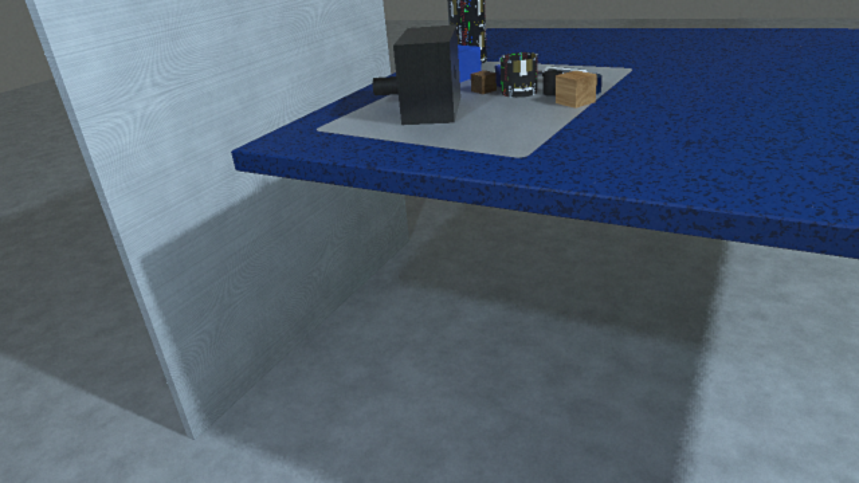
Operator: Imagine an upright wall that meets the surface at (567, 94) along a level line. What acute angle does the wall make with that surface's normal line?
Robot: ~90 deg.
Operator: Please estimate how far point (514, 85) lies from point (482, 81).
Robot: ~55 millimetres.
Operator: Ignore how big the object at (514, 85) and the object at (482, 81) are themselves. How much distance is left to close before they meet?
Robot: ~12 millimetres.
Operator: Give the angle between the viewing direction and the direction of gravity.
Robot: ~62 deg.
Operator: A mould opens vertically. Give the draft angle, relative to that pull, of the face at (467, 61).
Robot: ~0 deg.
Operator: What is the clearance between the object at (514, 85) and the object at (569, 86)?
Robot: ~54 millimetres.
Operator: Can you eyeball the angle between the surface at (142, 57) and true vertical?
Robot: ~0 deg.
